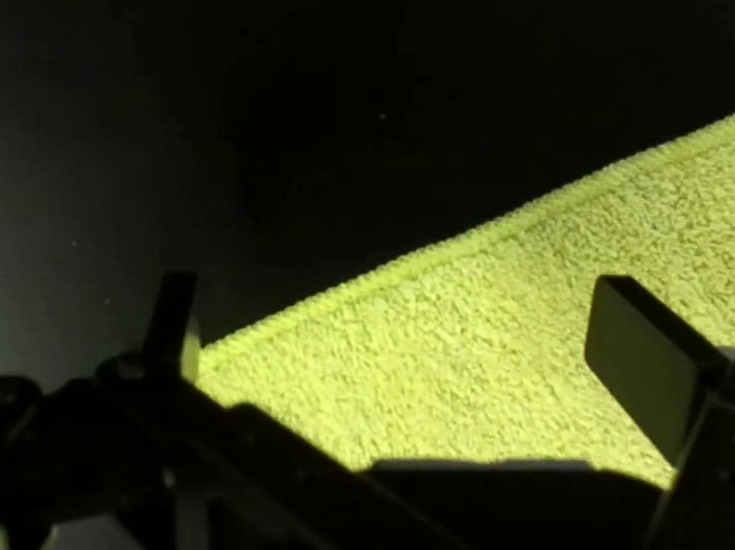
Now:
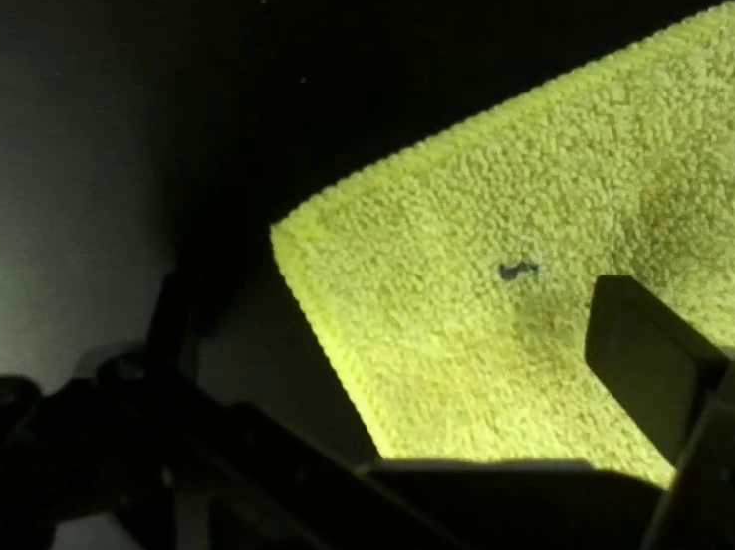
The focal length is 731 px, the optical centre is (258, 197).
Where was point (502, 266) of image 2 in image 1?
hidden
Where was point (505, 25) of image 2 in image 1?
[261, 260]
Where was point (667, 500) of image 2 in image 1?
on the gripper
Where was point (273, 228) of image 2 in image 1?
hidden
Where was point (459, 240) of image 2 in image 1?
hidden
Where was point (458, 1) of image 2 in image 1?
[224, 243]
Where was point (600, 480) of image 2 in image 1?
on the gripper
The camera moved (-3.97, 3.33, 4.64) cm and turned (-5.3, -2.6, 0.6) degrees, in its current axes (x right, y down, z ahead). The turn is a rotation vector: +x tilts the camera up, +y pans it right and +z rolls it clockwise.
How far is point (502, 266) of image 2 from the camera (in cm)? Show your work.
Match in image 1: hidden, so can't triangulate
Estimated depth ≈ 15.6 cm
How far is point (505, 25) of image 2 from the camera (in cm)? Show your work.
Match in image 1: (261, 260)
Lens distortion: small
Without the rotation = (261, 260) rotated by (5.3, 2.6, -0.6) degrees = (294, 192)
Parallax in x = 294 − 505 = -211 px
Pixels from centre = 294 − 258 = 36 px
Depth = (focal length × move right − pixels from centre × move ahead) ÷ parallax = (731 × (-3.97) − 36 × 4.64) ÷ (-211) = (-2902.07 − 167.04) ÷ (-211) = -3069.11 ÷ (-211) = 14.5 cm
